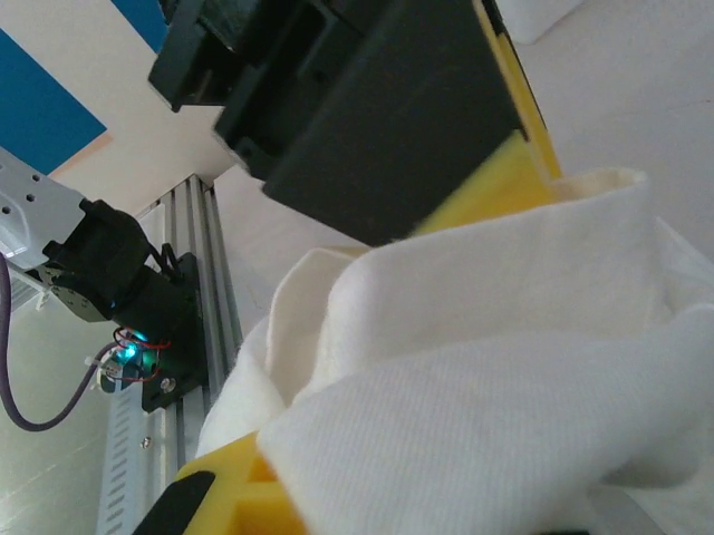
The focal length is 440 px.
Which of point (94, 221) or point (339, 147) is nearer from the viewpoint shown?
point (339, 147)

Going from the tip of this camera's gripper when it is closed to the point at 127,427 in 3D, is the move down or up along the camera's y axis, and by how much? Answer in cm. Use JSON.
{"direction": "down", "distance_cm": 11.5}

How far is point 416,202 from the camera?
0.088 metres

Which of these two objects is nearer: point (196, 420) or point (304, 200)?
point (304, 200)

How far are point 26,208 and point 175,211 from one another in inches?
12.65

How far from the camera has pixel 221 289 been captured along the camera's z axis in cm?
46.8

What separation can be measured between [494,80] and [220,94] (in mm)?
66

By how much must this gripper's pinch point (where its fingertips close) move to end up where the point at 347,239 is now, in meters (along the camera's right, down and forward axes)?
(-0.008, -0.060, 0.321)

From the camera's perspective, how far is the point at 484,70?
0.243 ft

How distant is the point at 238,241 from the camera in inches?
20.12

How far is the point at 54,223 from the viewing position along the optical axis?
339 millimetres

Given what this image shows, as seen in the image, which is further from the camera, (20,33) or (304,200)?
(20,33)

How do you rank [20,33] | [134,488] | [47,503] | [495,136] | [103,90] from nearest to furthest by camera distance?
[495,136]
[134,488]
[47,503]
[20,33]
[103,90]

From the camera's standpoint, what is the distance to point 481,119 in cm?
7.8

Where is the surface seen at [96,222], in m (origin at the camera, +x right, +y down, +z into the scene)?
(-0.218, -0.038, 0.368)

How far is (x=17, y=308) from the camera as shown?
715 millimetres

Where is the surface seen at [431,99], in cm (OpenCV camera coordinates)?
(1.4, -3.0, 7.9)

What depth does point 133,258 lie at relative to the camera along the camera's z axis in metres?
0.388

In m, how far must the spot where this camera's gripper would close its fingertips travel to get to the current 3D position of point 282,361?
0.024

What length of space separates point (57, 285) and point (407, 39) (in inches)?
14.93

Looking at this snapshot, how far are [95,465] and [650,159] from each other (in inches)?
20.52

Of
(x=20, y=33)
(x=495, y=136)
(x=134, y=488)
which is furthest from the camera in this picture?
(x=20, y=33)

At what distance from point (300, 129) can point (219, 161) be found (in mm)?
649

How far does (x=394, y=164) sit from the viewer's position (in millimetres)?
86

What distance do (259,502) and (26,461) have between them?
0.537m

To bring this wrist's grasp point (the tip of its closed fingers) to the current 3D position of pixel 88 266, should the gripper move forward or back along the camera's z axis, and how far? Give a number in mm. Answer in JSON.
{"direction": "forward", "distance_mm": 262}

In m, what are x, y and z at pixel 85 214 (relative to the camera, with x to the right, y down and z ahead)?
(-0.224, -0.044, 0.361)
